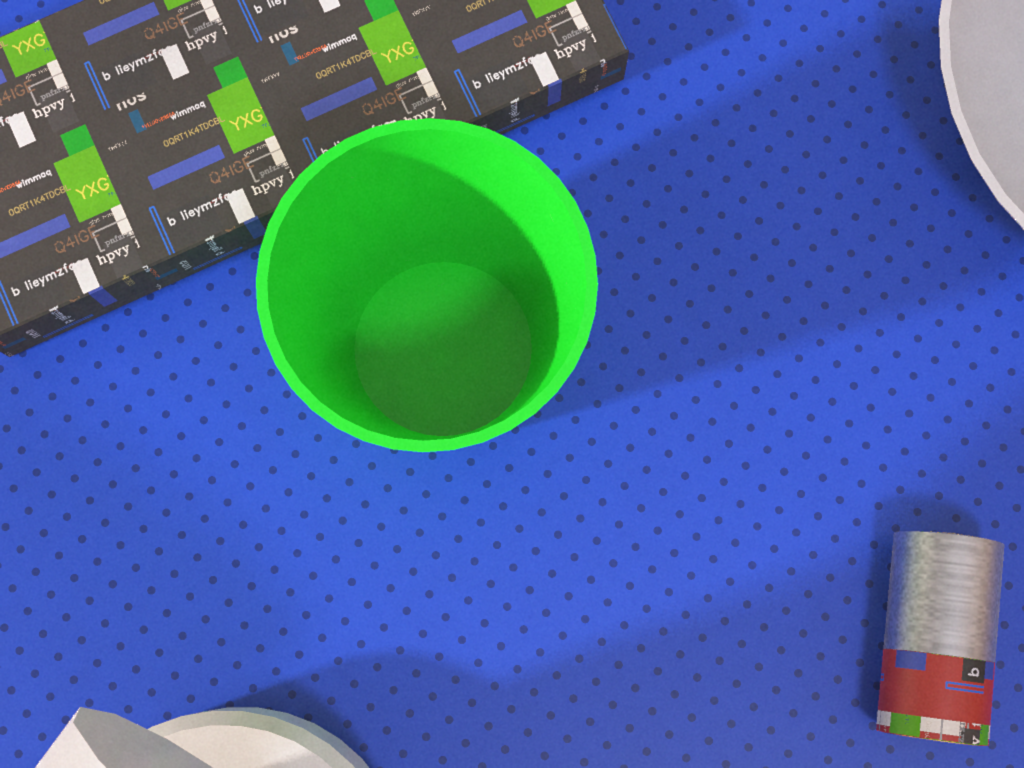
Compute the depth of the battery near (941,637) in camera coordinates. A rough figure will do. approximately 46 cm
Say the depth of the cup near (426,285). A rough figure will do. approximately 51 cm
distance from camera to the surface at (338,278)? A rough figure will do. approximately 47 cm
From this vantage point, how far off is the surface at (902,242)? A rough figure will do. approximately 51 cm
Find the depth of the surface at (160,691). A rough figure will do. approximately 49 cm
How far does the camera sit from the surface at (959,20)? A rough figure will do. approximately 49 cm
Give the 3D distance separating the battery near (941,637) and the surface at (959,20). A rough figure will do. approximately 19 cm
